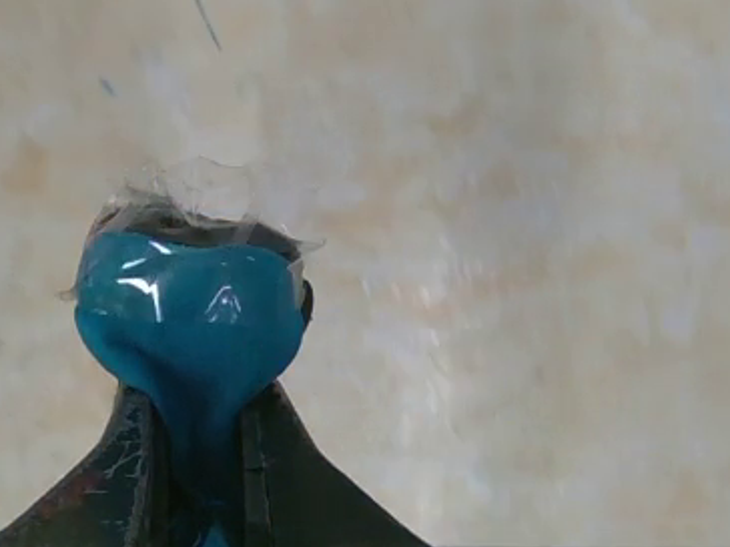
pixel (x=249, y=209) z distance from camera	28.5cm
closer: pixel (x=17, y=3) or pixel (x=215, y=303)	Pixel (x=215, y=303)
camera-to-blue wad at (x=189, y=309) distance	11.5cm
